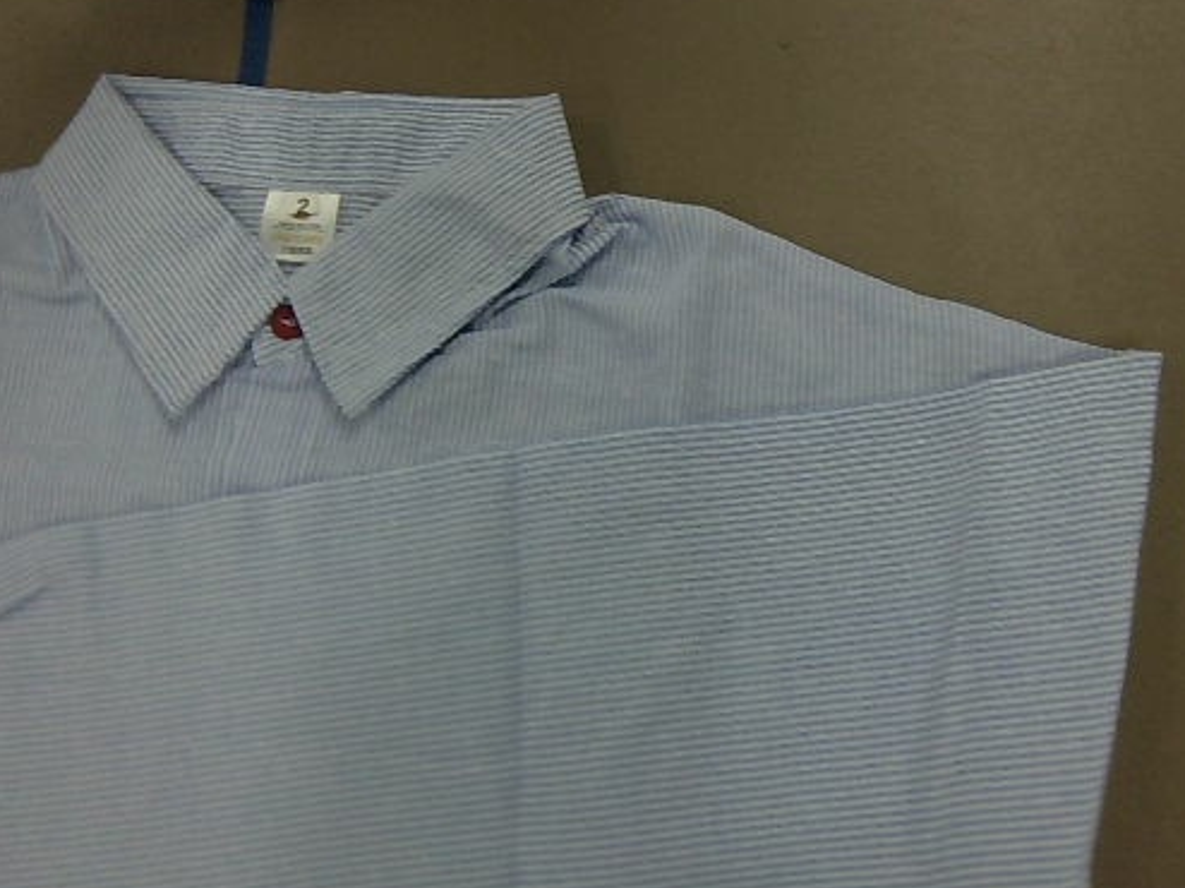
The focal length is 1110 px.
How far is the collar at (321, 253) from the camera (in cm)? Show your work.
True size ≈ 16.2 cm
Opposite edges: (65, 241), (534, 263)
Apparent size = √((534 − 65)² + (263 − 241)²) = 470 px
Distance from the camera = focal length × true size / apparent size = 1110 × 16.2 / 470 = 38.3 cm
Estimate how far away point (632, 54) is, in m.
0.38
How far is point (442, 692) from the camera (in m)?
0.33
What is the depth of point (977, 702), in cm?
31.6
